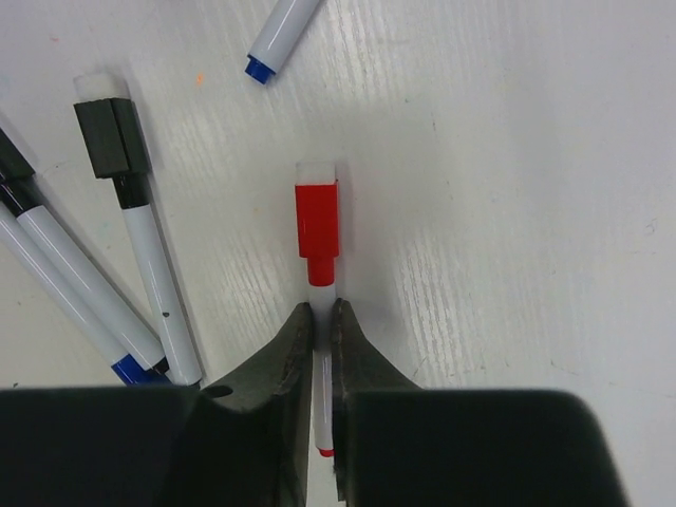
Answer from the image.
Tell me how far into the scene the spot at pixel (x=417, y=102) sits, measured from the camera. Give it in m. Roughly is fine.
0.13
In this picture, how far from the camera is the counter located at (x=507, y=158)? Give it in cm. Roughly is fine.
14
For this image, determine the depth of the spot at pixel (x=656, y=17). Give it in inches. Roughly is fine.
5
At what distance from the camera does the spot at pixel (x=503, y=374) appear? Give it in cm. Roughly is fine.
16
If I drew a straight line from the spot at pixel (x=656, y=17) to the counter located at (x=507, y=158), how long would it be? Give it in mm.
57
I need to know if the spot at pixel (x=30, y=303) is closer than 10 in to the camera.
yes
